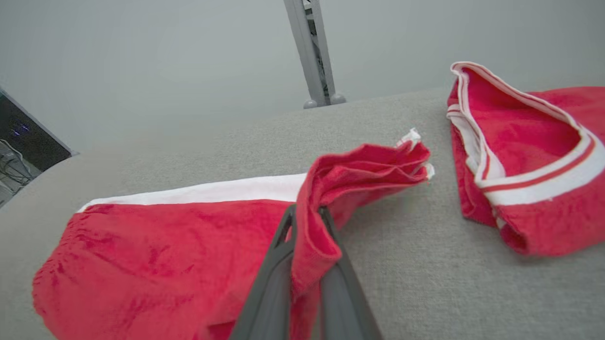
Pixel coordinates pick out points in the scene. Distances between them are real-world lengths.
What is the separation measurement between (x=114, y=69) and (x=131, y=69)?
0.054 m

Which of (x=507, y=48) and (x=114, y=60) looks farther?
(x=114, y=60)

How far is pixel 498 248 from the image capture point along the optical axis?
138 mm

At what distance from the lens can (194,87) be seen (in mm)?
617

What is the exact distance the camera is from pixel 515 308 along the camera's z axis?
11.7 centimetres

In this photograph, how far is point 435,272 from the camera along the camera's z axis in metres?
0.138

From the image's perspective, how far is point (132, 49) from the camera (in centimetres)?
56.0

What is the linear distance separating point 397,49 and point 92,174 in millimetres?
589

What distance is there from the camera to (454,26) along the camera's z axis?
0.435 m

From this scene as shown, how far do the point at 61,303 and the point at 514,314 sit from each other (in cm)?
27.5

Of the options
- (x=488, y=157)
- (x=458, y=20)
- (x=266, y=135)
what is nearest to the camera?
(x=488, y=157)

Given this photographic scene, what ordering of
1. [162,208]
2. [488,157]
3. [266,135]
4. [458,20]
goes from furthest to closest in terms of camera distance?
[458,20]
[266,135]
[162,208]
[488,157]

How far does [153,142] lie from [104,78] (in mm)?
446

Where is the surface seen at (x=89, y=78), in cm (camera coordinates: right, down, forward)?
(-59.0, -25.4, 63.5)

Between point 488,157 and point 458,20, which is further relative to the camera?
point 458,20

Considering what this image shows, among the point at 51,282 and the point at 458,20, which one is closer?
the point at 51,282

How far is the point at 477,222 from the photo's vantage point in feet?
0.495

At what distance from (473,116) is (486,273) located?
12.7cm

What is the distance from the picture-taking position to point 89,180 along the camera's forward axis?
1.125 feet

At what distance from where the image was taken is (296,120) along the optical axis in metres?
0.308

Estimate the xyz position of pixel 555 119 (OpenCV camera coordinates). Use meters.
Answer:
(0.179, -0.036, 0.161)

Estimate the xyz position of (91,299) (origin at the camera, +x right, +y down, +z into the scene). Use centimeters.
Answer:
(-14.0, 8.6, 15.2)

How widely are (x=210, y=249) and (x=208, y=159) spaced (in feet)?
0.494
